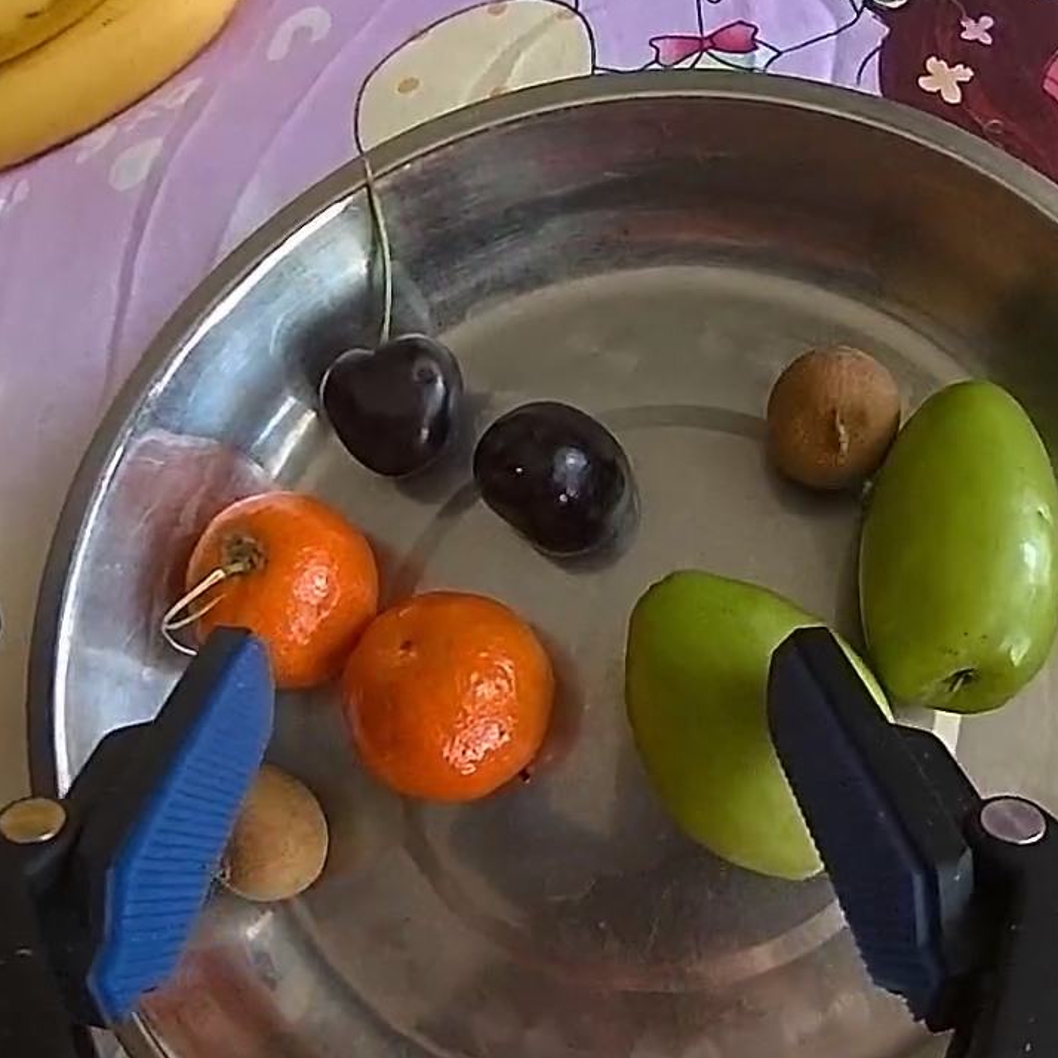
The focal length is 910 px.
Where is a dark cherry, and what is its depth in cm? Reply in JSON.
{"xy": [391, 399], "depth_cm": 17.8}
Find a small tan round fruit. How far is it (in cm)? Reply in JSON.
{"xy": [836, 399], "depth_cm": 15.7}
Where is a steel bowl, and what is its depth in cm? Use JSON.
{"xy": [532, 1035], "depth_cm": 14.3}
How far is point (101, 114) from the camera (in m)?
0.26
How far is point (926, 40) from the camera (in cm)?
19.5
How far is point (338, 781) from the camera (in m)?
0.17
